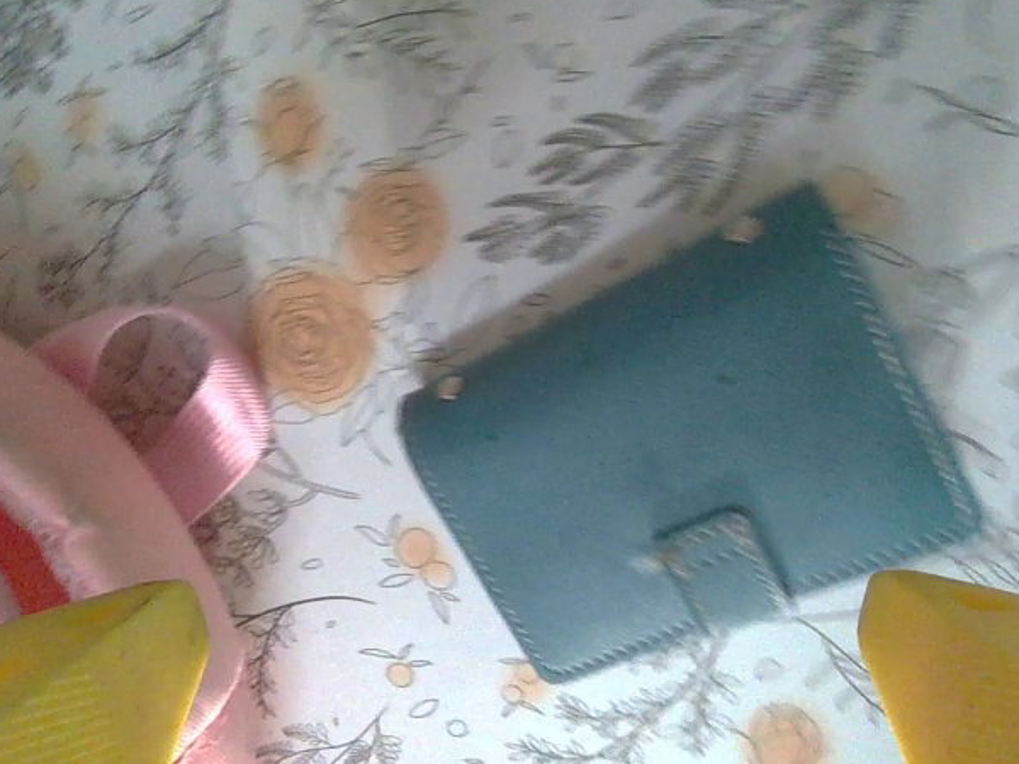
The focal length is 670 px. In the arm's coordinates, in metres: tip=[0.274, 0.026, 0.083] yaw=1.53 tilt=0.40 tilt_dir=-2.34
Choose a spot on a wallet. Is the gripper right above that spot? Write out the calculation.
Wallet: at (710, 445)
Where the gripper would land: (603, 477)
Error right in the image ≈ 0.022 m
Error up in the image ≈ 0.009 m
Image right, in the arm's axes = (cos(yaw), sin(yaw)) = (cos(1.53), sin(1.53)) = (0.041, 0.999)
Image up, in the arm's axes = (-sin(yaw), cos(yaw)) = (-0.999, 0.041)
Move = error right * image right + error up * image up = 0.022 * (0.041, 0.999) + 0.009 * (-0.999, 0.041) = (-0.008, 0.022) m
Goal = tip + move = (0.274, 0.026) + (-0.008, 0.022) = (0.266, 0.048) m
Length of the move = sqrt((-0.008)^2 + 0.022^2) = 0.023 m
Lined up (within 0.02 m)? 0.023 >= 0.02, so no
